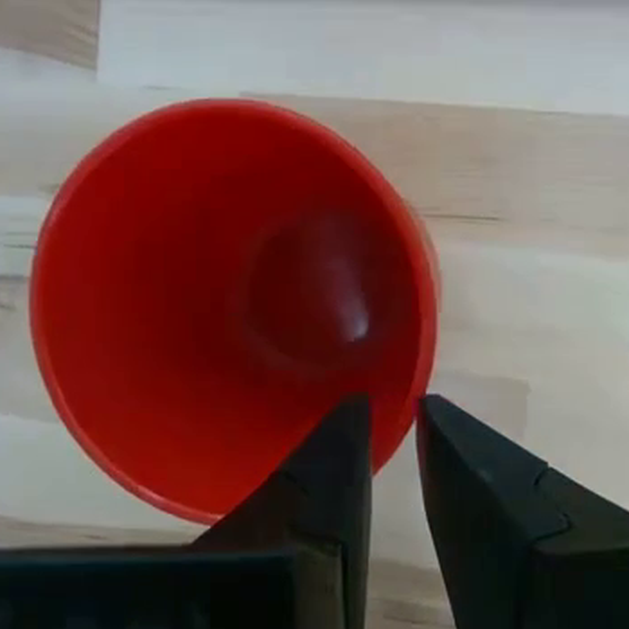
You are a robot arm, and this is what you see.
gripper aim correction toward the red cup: Left: 4.8 cm, then up: 0.2 cm
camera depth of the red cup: 18.3 cm
